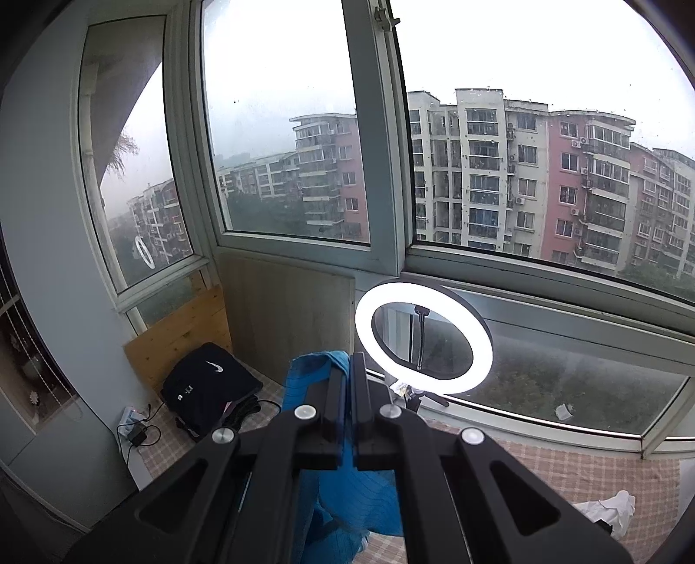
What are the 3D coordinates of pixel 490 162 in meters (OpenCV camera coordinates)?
(0.228, -0.201, 0.348)

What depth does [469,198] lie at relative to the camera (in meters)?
0.399

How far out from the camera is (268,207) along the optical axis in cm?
62.4

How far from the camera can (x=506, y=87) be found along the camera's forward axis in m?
0.262

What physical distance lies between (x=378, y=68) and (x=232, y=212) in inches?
22.90

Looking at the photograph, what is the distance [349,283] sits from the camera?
52.0cm

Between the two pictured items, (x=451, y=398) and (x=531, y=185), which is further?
(x=451, y=398)

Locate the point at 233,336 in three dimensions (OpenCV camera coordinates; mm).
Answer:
(-417, 178, 900)

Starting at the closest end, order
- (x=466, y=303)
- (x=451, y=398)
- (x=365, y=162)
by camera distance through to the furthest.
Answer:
(x=466, y=303), (x=365, y=162), (x=451, y=398)

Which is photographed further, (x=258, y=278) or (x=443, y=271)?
(x=258, y=278)

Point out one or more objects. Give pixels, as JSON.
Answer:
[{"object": "ring light", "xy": [424, 338]}, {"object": "checked mat", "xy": [564, 459]}]

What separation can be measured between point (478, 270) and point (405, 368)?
0.217m

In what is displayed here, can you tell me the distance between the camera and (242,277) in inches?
28.89

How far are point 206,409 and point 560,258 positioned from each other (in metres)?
0.840

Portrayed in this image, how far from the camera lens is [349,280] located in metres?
0.519

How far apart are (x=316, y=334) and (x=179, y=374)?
0.440 m

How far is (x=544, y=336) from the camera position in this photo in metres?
0.359

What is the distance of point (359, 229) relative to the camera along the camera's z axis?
1.652 ft
